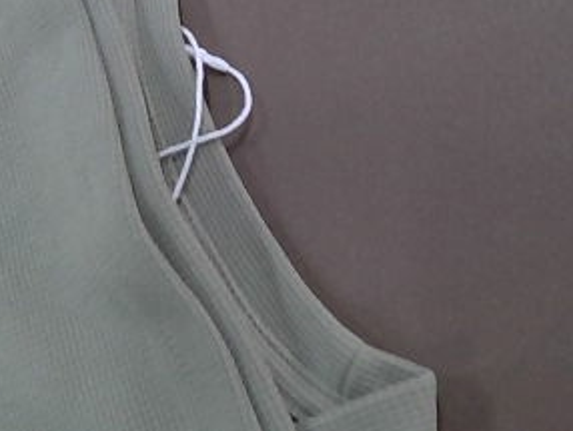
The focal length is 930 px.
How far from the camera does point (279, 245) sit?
24.6 centimetres

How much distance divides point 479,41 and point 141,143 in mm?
96

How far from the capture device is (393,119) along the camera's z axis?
0.805ft

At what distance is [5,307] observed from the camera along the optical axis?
0.266m

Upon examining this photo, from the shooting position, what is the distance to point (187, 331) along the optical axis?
9.67 inches

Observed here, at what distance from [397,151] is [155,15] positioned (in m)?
0.085

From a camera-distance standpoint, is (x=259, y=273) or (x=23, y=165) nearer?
(x=259, y=273)

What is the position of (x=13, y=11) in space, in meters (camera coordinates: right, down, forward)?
(-0.087, -0.065, 0.288)

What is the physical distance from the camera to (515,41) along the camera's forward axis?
240 mm

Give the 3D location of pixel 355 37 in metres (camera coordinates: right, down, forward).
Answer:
(0.019, -0.049, 0.254)

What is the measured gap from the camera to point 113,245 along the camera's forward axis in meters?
0.259

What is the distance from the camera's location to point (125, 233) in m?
0.259

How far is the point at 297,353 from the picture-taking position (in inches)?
9.36

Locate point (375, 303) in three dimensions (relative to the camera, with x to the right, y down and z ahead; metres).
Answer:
(0.022, 0.022, 0.235)

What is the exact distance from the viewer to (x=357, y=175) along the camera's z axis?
0.803ft

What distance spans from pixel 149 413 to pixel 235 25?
112 millimetres

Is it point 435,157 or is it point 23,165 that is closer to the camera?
point 435,157

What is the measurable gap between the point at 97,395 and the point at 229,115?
0.281 feet

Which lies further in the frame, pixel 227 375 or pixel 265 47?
pixel 265 47

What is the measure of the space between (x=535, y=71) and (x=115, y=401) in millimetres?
139

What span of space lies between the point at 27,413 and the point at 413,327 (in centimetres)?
11.0
